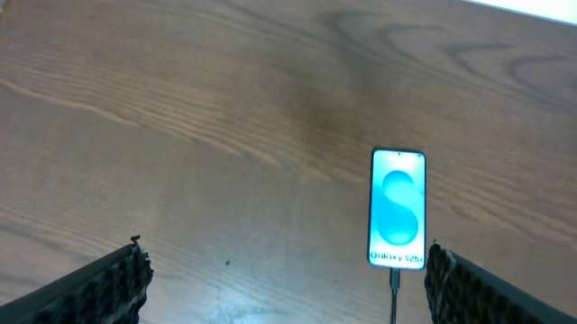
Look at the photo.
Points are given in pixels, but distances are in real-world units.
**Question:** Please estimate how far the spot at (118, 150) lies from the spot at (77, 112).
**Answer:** 9.3 cm or so.

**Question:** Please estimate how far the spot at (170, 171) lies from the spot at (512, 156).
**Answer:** 49.1 cm or so.

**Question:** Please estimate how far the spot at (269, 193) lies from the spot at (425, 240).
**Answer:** 22.0 cm or so.

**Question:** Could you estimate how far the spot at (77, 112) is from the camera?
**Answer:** Maybe 43.9 cm.

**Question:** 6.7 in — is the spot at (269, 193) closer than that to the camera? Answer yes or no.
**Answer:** No

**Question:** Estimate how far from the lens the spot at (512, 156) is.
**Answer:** Depth: 41.7 cm.

